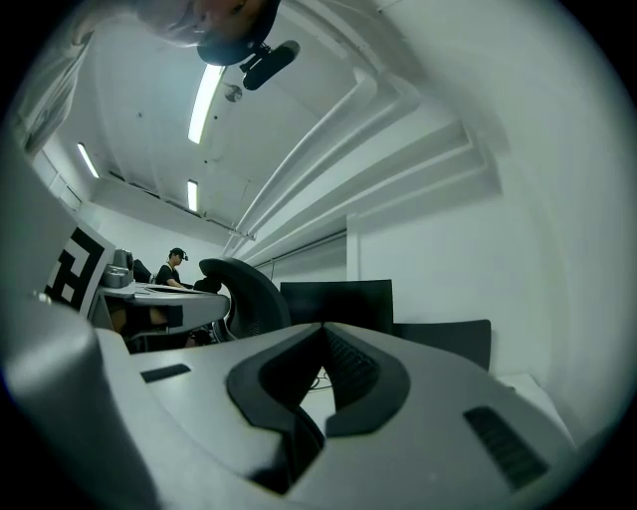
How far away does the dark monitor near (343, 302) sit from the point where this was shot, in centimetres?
It's about 69.4 centimetres away.
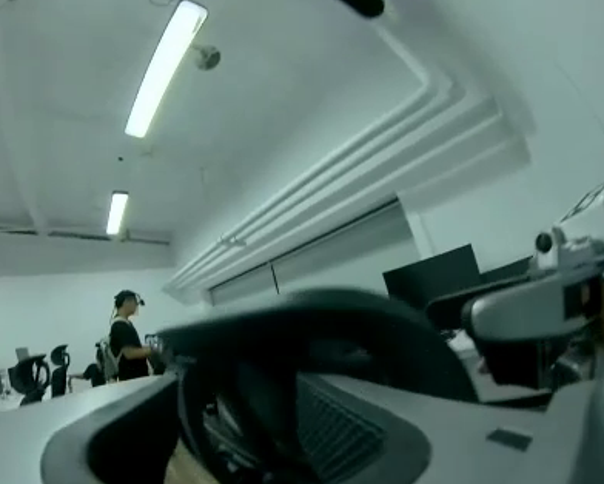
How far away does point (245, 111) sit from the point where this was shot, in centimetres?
It's about 223.5 centimetres away.
